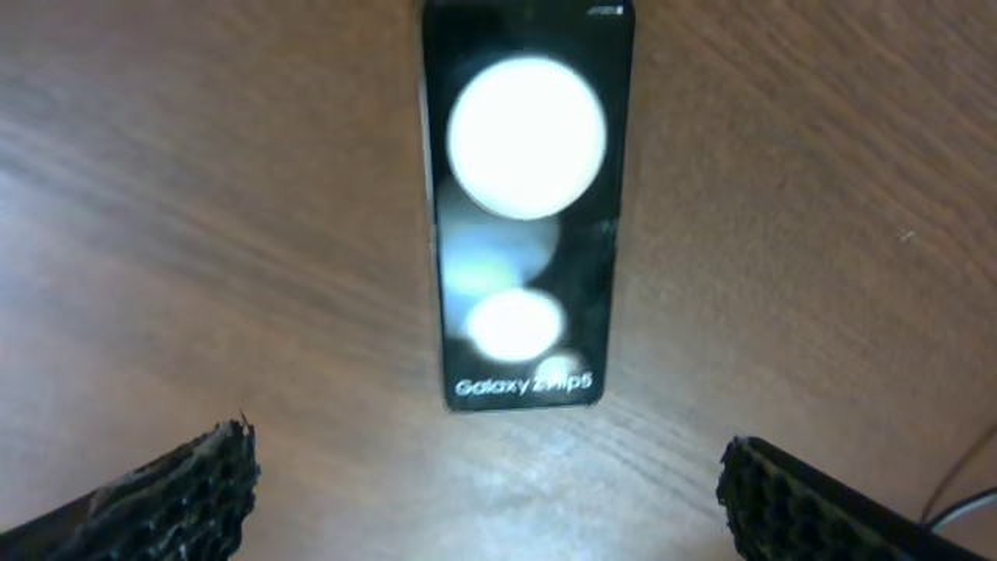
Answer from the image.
Gripper-view vertical move to the phone at (522, 218): Up.
the phone at (522, 218) forward offset from fingertips along the tool axis: 11 cm.
